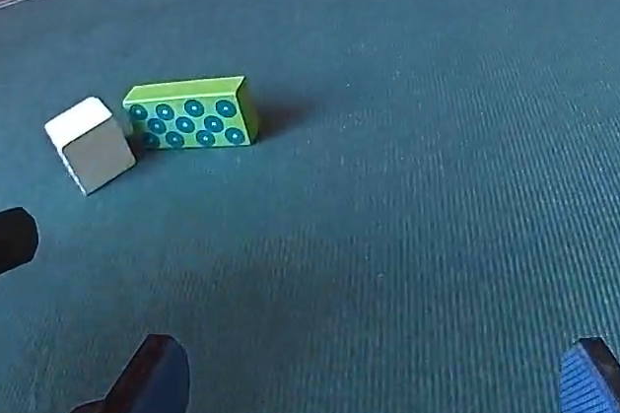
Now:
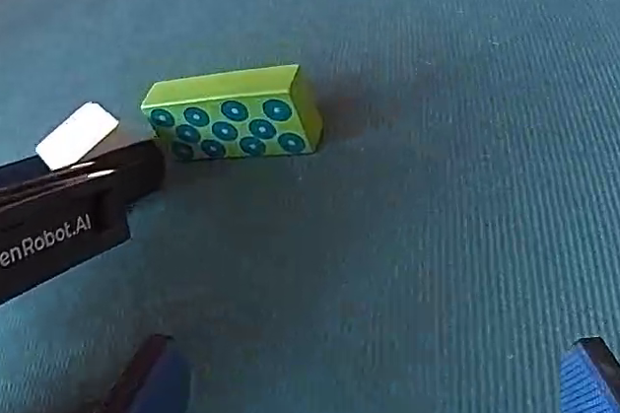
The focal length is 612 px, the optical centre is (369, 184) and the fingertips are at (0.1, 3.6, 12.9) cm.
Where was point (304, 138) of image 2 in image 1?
[244, 133]
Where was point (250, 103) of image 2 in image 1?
[206, 102]
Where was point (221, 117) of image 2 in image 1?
[183, 113]
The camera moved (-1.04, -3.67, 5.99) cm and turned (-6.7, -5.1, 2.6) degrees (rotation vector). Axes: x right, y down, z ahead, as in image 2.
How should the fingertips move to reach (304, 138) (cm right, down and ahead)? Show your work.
Same point in image 1: (244, 133)
Lens distortion: small
Corrected for the turn = (244, 133) rotated by (6.7, 5.1, -2.6) degrees = (295, 66)
Parallax in y = 66 − 138 = -72 px
Pixels from centre = 66 − 184 = -118 px
Depth = (focal length × move down − pixels from centre × move ahead) / parallax = (612 × (-3.67) − (-118) × 5.99) / (-72) = (-2246.04 − (-706.82)) / (-72) = -1539.22 / (-72) = 21.4 cm
Right of the camera = (x − centre x) × depth / focal length = (304 − 369) × 21.4 / 612 = -2.3 cm
Down from the camera = (y − centre y) × depth / focal length = (138 − 184) × 21.4 / 612 = -1.6 cm
From the fingertips = (right, down, depth) − fingertips = (-2.3, -1.6, 21.4) − (0.1, 3.6, 12.9) = (-2.4, -5.2, 8.5) cm
Would the fingertips close on that exact spot? no
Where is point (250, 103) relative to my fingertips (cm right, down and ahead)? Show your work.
Same point in image 1: (206, 102)
Lens distortion: small
Corrected for the turn = (206, 102) rotated by (6.7, 5.1, -2.6) degrees = (255, 36)
Parallax in y = 36 − 103 = -67 px
Pixels from centre = 36 − 184 = -148 px
Depth = (focal length × move down − pixels from centre × move ahead) / parallax = (612 × (-3.67) − (-148) × 5.99) / (-67) = (-2246.04 − (-886.52)) / (-67) = -1359.52 / (-67) = 20.3 cm
Right of the camera = (x − centre x) × depth / focal length = (250 − 369) × 20.3 / 612 = -3.9 cm
Down from the camera = (y − centre y) × depth / focal length = (103 − 184) × 20.3 / 612 = -2.7 cm
From the fingertips = (right, down, depth) − fingertips = (-3.9, -2.7, 20.3) − (0.1, 3.6, 12.9) = (-4.0, -6.3, 7.4) cm
Would the fingertips close on that exact spot? no
